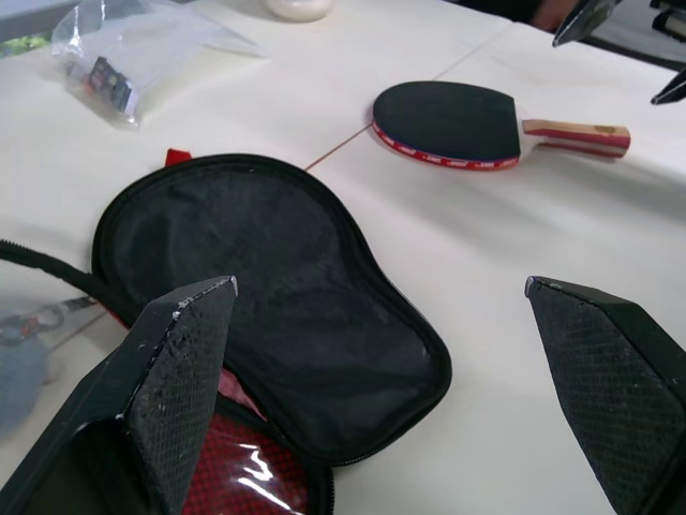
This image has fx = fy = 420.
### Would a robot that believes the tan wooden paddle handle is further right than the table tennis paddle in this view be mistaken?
no

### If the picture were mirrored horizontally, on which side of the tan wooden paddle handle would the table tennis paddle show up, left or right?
right

